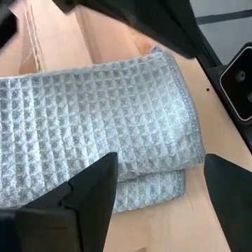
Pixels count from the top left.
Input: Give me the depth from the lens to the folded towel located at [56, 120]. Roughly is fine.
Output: 0.16m
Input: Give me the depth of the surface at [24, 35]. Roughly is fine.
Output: 0.21m
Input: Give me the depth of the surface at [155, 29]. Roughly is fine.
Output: 0.11m
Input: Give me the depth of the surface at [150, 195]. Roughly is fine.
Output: 0.15m
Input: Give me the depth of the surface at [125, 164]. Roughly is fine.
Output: 0.15m
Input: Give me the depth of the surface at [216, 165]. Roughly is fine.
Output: 0.09m
